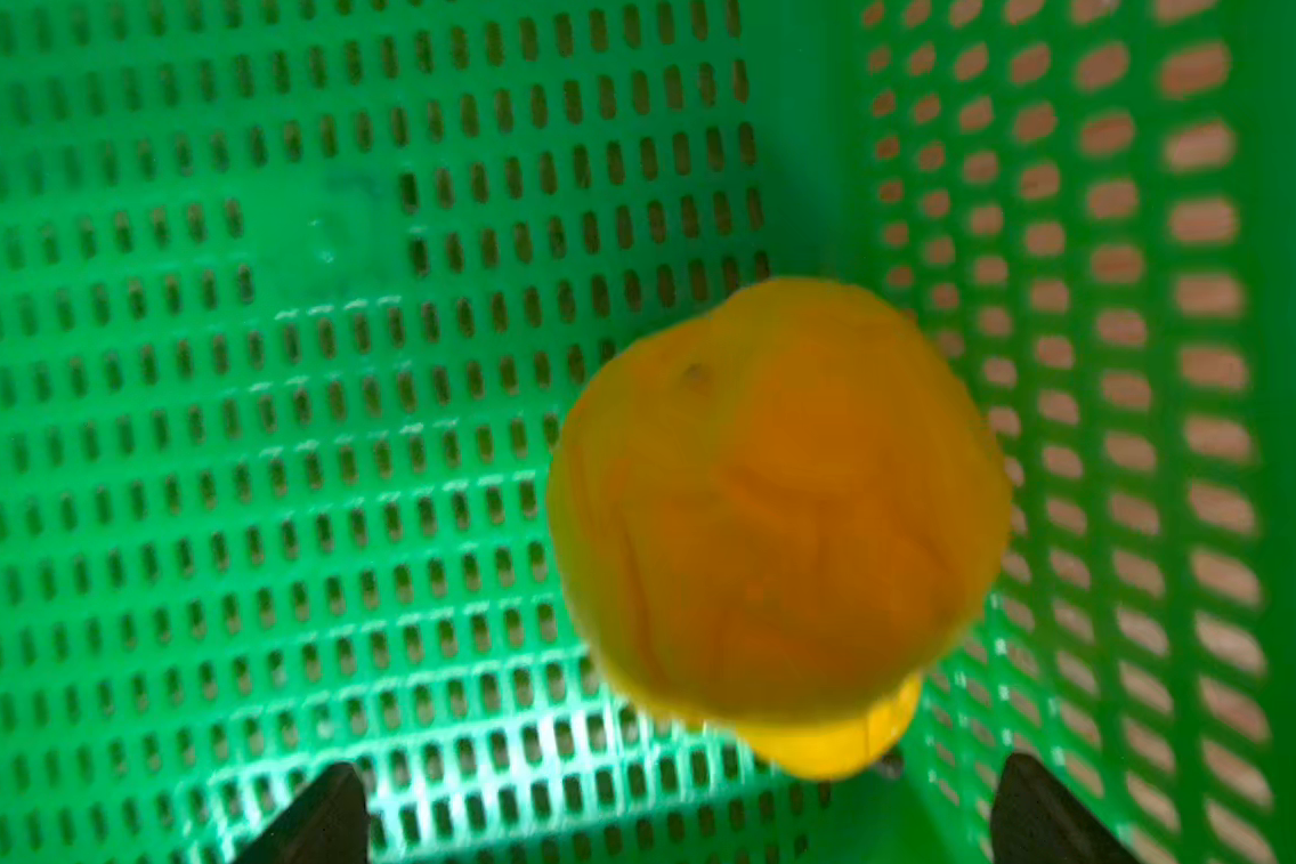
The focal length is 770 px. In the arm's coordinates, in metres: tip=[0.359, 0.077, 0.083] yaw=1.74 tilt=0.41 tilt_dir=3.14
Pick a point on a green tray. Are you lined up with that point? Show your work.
Green tray: at (218, 74)
Where the gripper would land: (684, 748)
Offset right in the picture: about -0.084 m
Offset up in the picture: about 0.097 m
Picture right, in the arm's axes = (cos(yaw), sin(yaw)) = (cos(1.74), sin(1.74)) = (-0.168, 0.986)
Picture up, in the arm's axes = (-sin(yaw), cos(yaw)) = (-0.986, -0.168)
Move = offset right * picture right + offset up * picture up = -0.084 * (-0.168, 0.986) + 0.097 * (-0.986, -0.168) = (-0.082, -0.099) m
Target = tip + move = (0.359, 0.077) + (-0.082, -0.099) = (0.277, -0.022) m
Distance to move = sqrt((-0.082)^2 + (-0.099)^2) = 0.129 m
Lined up (within 0.02 m)? 0.129 >= 0.02, so no
